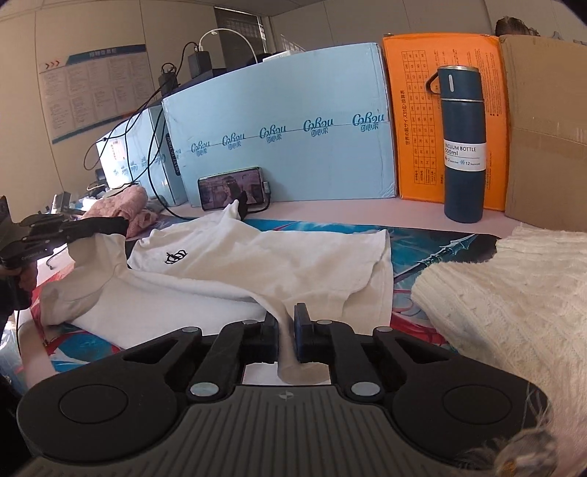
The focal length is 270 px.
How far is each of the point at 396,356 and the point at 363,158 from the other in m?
0.426

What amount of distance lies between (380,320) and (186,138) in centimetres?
53.1

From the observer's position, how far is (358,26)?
2862mm

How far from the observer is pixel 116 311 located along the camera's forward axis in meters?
0.273

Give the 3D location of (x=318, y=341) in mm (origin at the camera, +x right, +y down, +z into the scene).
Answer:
(13, 35, 95)

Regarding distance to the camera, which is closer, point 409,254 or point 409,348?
point 409,348

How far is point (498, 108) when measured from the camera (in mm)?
270

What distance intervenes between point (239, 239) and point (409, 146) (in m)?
0.309

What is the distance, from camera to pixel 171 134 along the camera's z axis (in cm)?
55.4

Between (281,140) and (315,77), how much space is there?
133 mm

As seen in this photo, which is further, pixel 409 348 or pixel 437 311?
pixel 437 311

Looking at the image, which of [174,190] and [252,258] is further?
[174,190]

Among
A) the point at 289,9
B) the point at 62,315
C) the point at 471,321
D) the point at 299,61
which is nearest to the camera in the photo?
the point at 471,321

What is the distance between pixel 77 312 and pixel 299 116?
460 mm

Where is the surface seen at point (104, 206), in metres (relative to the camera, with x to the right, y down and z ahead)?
(-0.435, -0.092, 0.557)

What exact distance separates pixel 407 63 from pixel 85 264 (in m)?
0.555

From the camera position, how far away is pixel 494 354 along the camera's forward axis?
11.6 centimetres

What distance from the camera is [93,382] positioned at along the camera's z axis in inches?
1.88

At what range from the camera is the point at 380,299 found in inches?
9.36

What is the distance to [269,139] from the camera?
0.481 meters

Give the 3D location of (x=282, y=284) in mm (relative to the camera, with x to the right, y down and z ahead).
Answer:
(-2, 41, 282)

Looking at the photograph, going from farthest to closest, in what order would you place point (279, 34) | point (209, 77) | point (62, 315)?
1. point (279, 34)
2. point (209, 77)
3. point (62, 315)

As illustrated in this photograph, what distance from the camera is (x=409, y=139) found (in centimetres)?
38.8
